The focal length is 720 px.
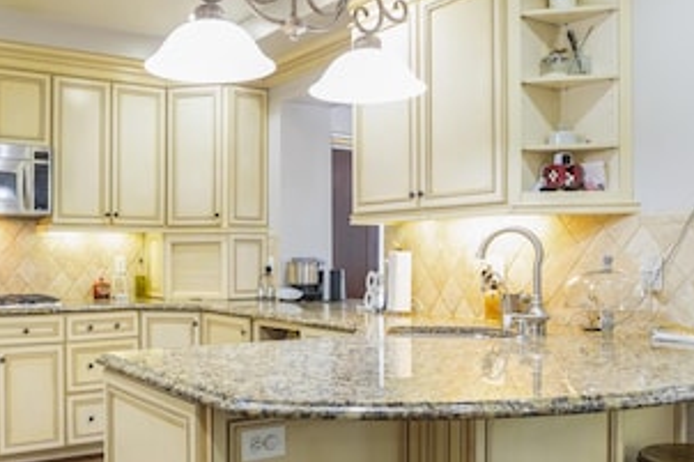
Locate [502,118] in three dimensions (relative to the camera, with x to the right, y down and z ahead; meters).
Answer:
(0.60, -0.45, 3.03)

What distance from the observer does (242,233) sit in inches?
190

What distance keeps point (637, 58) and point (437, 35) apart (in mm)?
801

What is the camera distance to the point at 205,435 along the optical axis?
1532mm

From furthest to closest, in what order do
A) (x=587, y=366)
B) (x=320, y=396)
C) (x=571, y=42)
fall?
1. (x=571, y=42)
2. (x=587, y=366)
3. (x=320, y=396)

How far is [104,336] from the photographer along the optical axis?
416 cm

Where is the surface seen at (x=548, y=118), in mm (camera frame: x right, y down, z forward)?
(803, -458, 3129)

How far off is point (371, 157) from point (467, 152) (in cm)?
62

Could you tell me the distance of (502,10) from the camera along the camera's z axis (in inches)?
119

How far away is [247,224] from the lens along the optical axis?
15.8ft

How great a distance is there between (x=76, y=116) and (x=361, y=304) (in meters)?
2.14

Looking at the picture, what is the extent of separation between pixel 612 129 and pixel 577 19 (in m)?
0.48

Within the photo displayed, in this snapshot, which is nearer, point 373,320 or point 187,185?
point 373,320

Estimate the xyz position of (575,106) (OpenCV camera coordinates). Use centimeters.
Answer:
(91, -50, 313)

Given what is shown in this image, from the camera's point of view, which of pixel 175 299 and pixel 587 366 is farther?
pixel 175 299

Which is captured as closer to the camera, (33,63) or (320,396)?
(320,396)

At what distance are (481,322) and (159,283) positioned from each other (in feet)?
7.77

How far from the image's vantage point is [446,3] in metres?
3.24

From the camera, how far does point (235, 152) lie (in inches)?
188

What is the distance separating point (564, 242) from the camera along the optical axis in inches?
124

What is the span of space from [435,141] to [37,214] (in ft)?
8.04

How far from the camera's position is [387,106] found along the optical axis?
3547mm

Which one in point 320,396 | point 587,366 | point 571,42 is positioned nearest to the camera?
point 320,396
